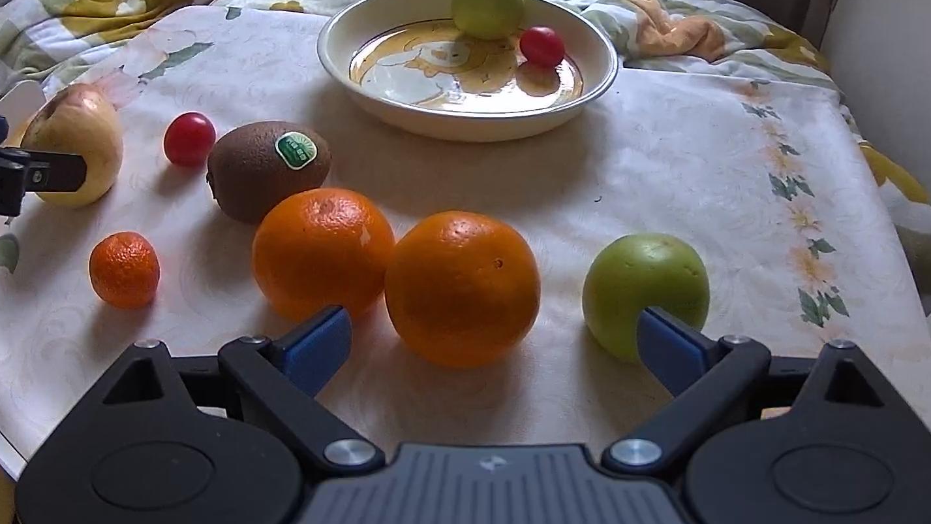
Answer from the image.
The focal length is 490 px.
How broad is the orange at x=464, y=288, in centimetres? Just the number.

5.4

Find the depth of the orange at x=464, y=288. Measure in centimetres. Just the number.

15.7

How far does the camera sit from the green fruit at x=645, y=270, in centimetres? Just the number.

17.0

